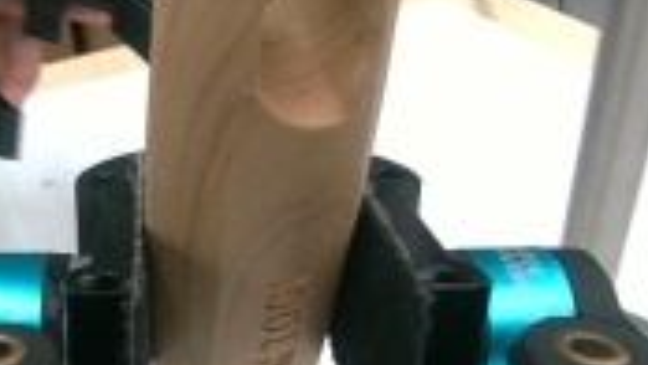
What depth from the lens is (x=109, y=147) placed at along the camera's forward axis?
0.509 m

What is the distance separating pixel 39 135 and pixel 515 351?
0.496 m

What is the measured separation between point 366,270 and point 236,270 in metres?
0.015

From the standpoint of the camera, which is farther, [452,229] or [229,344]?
[452,229]

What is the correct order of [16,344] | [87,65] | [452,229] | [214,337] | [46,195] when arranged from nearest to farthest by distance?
[16,344]
[214,337]
[452,229]
[46,195]
[87,65]

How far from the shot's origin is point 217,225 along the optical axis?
8.3cm

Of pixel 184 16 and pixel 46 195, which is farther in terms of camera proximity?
pixel 46 195

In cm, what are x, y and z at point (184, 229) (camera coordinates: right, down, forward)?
(-1.5, 0.5, 8.4)

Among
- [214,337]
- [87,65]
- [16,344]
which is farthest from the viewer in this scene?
[87,65]

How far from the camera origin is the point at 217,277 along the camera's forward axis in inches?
3.42

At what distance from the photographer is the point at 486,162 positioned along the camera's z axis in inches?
19.13

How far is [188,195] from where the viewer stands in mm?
82

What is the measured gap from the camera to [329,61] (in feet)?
0.261

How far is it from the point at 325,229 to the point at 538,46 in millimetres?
561

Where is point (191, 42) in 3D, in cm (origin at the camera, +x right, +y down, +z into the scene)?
(-1.2, -1.3, 7.3)

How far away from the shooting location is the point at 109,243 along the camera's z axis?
0.083 m

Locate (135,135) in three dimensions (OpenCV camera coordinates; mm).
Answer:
(-124, -31, 521)

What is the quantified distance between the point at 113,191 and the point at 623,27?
18.4 cm

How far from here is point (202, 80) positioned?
0.244ft

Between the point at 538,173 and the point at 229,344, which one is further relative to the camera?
the point at 538,173

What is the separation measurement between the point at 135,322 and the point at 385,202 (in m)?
0.032

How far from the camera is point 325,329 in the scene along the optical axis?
103 millimetres
